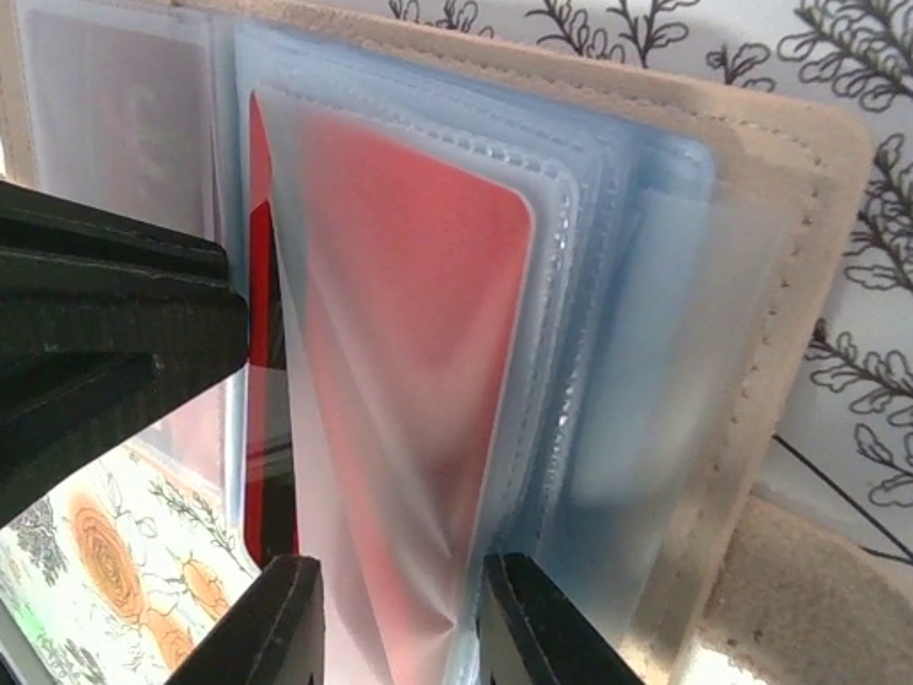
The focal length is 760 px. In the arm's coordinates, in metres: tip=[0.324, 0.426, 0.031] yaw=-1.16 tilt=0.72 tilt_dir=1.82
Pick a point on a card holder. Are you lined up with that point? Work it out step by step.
Card holder: at (708, 174)
Spot straight below the gripper: (445, 568)
Gap right in the image ≈ 0.025 m
Gap up in the image ≈ 0.052 m
Image right, in the arm's axes = (cos(yaw), sin(yaw)) = (cos(-1.16), sin(-1.16)) = (0.399, -0.917)
Image up, in the arm's axes = (-sin(yaw), cos(yaw)) = (0.917, 0.399)
Move = gap right × image right + gap up × image up = 0.025 × (0.399, -0.917) + 0.052 × (0.917, 0.399) = (0.058, -0.002) m
Target = tip + move = (0.324, 0.426) + (0.058, -0.002) = (0.382, 0.424) m
Length of the move = √(0.058² + (-0.002)²) = 0.058 m
Lined up (within 0.02 m)? 0.058 ≥ 0.02, so no
